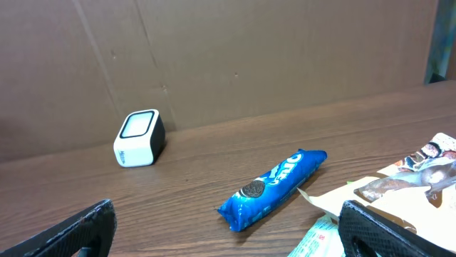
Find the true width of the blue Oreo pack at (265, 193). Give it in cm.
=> 4.9 centimeters.
